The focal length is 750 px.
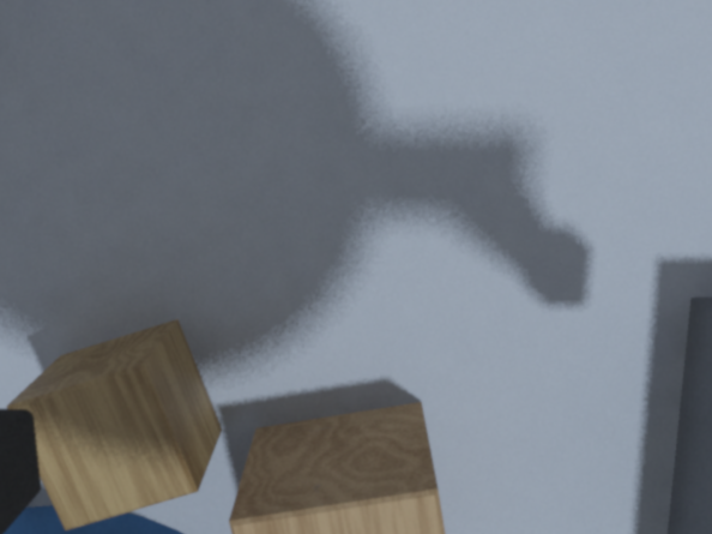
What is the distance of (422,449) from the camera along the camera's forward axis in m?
0.144

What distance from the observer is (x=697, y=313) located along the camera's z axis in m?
0.156

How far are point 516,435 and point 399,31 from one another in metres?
0.090

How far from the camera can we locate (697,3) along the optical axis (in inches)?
5.67

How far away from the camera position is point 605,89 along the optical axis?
0.148 meters

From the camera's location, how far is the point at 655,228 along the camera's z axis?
0.155 meters

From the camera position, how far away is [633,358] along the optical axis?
0.162 m

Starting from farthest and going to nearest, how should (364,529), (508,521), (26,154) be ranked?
(508,521), (26,154), (364,529)

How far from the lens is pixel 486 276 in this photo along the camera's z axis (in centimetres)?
15.8

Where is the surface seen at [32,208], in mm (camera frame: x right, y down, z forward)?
(-67, -12, 155)

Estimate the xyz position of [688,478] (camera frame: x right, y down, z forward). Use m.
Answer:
(0.072, 0.046, 0.161)

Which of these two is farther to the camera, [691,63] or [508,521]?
[508,521]

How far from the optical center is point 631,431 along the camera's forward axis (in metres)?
0.166

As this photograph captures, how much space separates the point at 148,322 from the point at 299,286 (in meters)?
0.034

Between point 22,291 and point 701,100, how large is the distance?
14.6cm

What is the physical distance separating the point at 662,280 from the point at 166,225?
0.105 metres

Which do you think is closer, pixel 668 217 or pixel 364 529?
pixel 364 529
